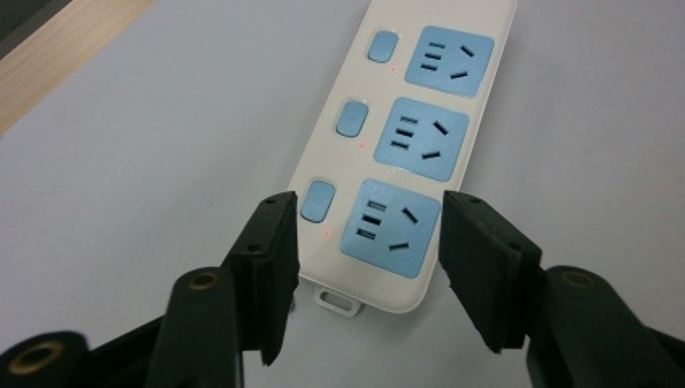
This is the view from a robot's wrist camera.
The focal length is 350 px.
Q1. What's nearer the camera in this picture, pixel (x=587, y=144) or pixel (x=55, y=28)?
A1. pixel (x=587, y=144)

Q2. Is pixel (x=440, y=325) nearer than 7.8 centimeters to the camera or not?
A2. no

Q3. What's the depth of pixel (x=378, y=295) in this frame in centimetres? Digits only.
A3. 14

